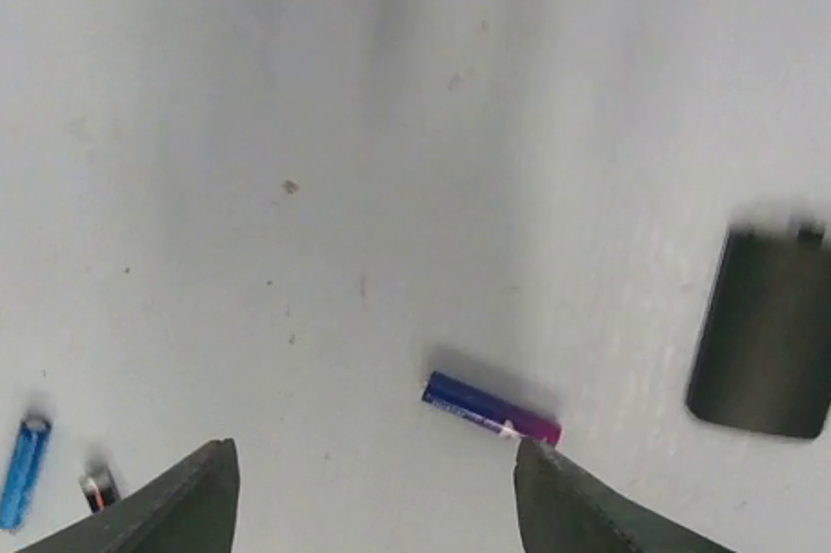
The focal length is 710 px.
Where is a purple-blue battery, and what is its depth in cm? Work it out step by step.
Pixel: (451, 395)
Edge pixels: (428, 385), (557, 440)
Span in the image = √((557 − 428)² + (440 − 385)²) = 140 px
True span ≈ 4.3 cm
Distance = focal length × true span ÷ span in the image = 710 × 4.3 ÷ 140 = 21.8 cm
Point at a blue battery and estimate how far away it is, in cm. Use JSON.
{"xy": [28, 459], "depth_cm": 25.0}
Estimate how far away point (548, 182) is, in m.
0.20
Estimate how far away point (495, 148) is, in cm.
20.4
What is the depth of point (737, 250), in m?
0.20
